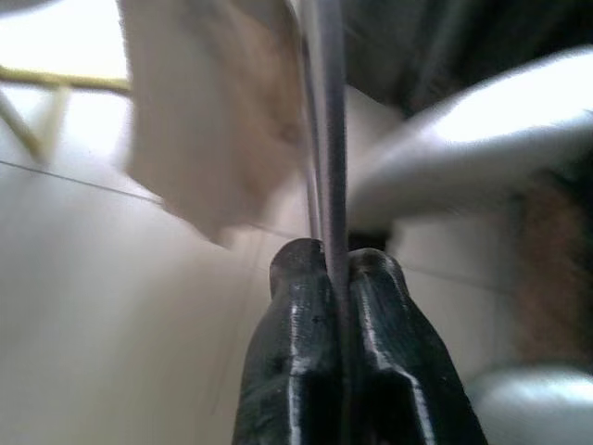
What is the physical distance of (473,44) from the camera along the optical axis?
2.877ft

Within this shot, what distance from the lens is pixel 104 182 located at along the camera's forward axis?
0.865 m

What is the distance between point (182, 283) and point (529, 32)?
3.163ft

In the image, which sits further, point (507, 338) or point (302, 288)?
point (507, 338)

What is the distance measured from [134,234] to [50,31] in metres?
0.580

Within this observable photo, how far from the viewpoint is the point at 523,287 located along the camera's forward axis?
876 millimetres

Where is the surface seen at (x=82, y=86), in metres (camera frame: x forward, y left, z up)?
(0.910, 0.536, 0.336)

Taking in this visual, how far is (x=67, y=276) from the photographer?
81.7 centimetres

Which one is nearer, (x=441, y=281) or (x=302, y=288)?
(x=302, y=288)

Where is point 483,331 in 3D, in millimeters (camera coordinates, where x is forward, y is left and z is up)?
(888, -435, -259)

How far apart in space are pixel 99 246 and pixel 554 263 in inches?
39.77

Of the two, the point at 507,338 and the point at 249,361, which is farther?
the point at 507,338

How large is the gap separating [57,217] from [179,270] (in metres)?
0.300

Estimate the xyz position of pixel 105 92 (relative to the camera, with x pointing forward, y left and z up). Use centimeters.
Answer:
(91.3, 48.3, 32.3)

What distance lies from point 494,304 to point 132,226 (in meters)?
0.882

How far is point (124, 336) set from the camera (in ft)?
2.643

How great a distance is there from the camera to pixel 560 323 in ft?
2.566

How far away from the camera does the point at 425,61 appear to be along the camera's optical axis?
3.008ft

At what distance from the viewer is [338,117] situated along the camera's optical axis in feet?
0.218

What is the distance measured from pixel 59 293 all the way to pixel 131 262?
160mm

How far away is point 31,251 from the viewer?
816 mm
